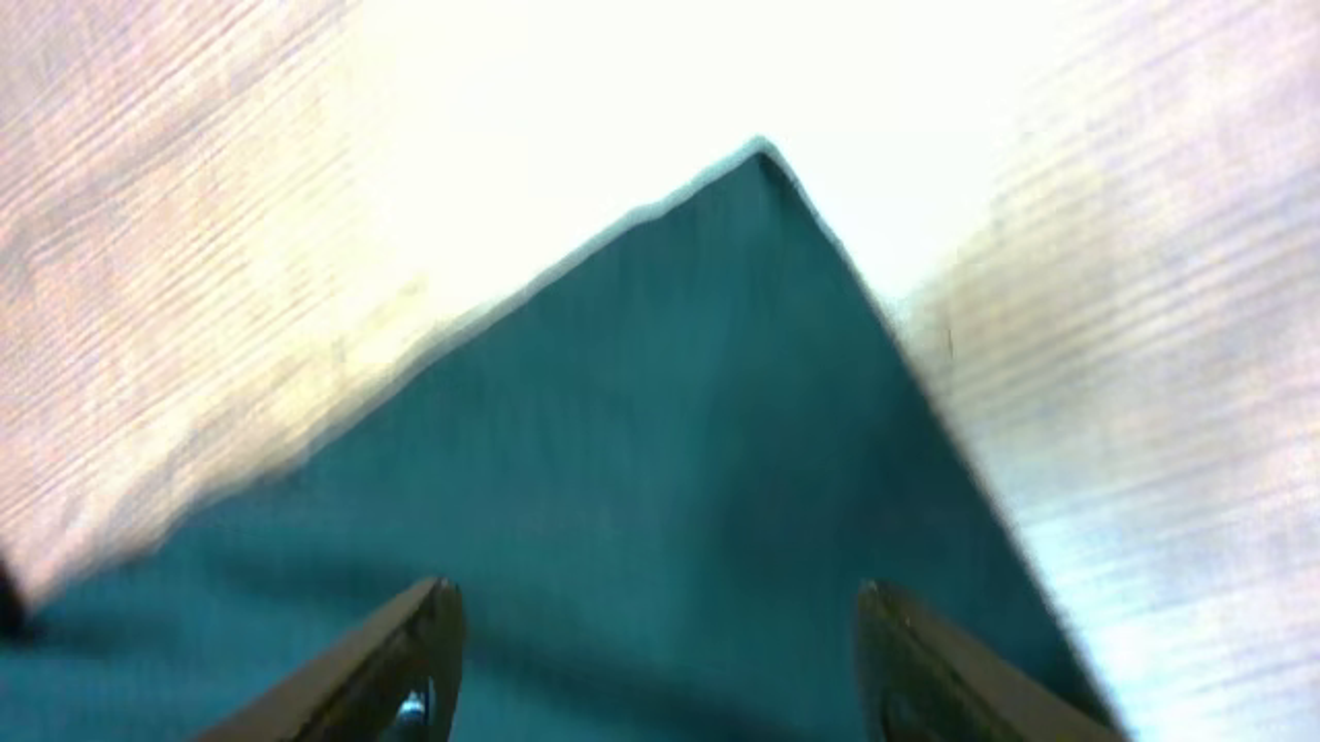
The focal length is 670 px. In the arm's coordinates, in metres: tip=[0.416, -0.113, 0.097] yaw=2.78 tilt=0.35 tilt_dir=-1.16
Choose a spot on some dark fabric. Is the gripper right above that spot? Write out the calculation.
Dark fabric: pixel (663, 462)
Going straight down, the gripper lands at: (744, 429)
Gap right in the picture ≈ -0.024 m
Gap up in the picture ≈ -0.012 m
Picture right, in the arm's axes = (cos(yaw), sin(yaw)) = (cos(2.78), sin(2.78)) = (-0.935, 0.354)
Picture up, in the arm's axes = (-sin(yaw), cos(yaw)) = (-0.354, -0.935)
Move = gap right × picture right + gap up × picture up = -0.024 × (-0.935, 0.354) + (-0.012) × (-0.354, -0.935) = (0.027, 0.003) m
New position = tip + move = (0.416, -0.113) + (0.027, 0.003) = (0.443, -0.110) m
Length of the move = √(0.027² + 0.003²) = 0.027 m
Lined up (within 0.02 m)? 0.027 ≥ 0.02, so no
